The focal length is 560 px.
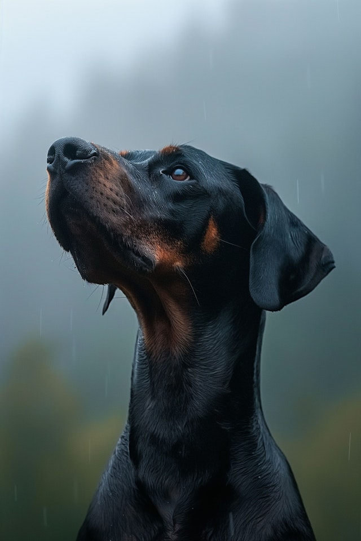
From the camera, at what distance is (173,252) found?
174 cm

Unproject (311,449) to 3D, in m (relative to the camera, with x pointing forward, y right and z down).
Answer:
(2.28, 0.53, 0.73)

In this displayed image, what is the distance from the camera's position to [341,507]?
2.27 metres

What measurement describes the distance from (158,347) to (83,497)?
0.99m

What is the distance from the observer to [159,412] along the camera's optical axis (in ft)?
5.79

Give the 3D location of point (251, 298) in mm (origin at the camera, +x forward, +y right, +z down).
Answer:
(1820, 232, 91)

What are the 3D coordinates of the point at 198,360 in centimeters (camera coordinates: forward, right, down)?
(181, 6, 29)

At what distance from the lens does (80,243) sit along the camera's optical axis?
1.67 meters

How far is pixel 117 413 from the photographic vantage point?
2426 mm

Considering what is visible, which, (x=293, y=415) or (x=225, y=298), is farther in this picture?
(x=293, y=415)

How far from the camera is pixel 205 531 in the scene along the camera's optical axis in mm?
1621

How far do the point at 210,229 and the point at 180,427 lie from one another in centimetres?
64

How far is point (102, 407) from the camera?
2451 millimetres

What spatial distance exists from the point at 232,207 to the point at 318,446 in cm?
108

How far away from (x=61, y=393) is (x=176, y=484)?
982mm

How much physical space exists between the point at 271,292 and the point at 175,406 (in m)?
0.47

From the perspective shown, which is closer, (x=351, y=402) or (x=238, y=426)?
(x=238, y=426)

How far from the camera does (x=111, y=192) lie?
1.59 meters

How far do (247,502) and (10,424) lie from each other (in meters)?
1.32

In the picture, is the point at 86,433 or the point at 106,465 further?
the point at 86,433

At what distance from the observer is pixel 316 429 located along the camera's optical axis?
2295 mm
